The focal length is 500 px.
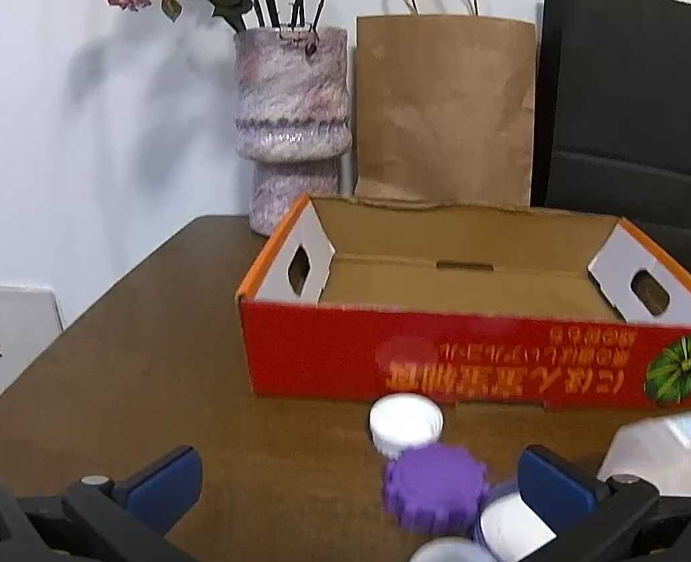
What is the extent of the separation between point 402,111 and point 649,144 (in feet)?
0.922

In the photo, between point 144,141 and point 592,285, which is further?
point 144,141

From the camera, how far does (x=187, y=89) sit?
0.628 m

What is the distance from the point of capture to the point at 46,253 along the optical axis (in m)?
0.780

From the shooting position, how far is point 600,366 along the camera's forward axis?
0.278 metres

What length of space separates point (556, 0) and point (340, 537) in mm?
563

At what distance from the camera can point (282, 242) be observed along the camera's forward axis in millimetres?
379

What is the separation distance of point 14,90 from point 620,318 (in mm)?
920

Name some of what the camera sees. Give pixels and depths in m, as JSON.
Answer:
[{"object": "box", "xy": [484, 350], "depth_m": 0.280}, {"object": "purple cap", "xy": [434, 493], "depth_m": 0.219}, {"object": "vase", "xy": [292, 97], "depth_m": 0.490}]

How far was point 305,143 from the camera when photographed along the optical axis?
0.512 metres

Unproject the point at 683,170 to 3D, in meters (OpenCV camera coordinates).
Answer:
(0.374, -0.133, 0.453)

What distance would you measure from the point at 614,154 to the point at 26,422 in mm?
589

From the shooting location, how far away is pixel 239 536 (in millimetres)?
215

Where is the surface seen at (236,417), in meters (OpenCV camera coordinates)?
(-0.068, 0.084, 0.295)

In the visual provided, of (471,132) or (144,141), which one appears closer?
(471,132)

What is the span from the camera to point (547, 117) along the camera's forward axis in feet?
1.651

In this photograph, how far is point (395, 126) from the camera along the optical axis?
1.814ft

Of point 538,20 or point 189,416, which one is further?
point 538,20
